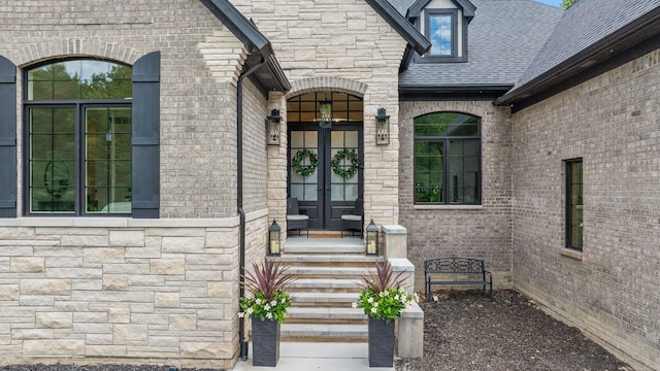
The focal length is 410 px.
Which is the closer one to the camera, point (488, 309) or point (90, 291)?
point (90, 291)

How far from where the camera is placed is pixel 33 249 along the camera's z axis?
16.8 ft

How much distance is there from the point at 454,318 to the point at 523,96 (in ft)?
15.4

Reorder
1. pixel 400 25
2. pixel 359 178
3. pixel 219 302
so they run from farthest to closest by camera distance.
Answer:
1. pixel 359 178
2. pixel 400 25
3. pixel 219 302

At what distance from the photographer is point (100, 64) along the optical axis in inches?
208

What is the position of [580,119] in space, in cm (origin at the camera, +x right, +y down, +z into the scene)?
(413, -110, 680)

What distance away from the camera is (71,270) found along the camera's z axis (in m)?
5.11

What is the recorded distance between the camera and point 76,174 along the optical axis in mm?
5230

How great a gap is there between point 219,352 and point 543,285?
6.23 meters

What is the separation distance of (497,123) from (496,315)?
14.4 ft

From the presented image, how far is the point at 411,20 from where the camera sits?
33.0 ft

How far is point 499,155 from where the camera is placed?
948 cm

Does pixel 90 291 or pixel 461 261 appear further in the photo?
pixel 461 261

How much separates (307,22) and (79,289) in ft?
19.4

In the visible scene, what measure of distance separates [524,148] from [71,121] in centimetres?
832

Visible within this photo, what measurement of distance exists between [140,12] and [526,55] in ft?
28.4

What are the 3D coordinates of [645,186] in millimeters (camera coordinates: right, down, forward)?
(4047, 7, 5281)

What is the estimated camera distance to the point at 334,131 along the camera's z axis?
9406mm

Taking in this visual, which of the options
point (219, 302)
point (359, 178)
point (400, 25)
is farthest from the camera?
point (359, 178)

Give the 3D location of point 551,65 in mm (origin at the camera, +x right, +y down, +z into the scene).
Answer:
(4203, -2283, 7812)

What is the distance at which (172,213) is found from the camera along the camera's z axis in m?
5.08

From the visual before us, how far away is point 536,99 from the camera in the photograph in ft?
27.2
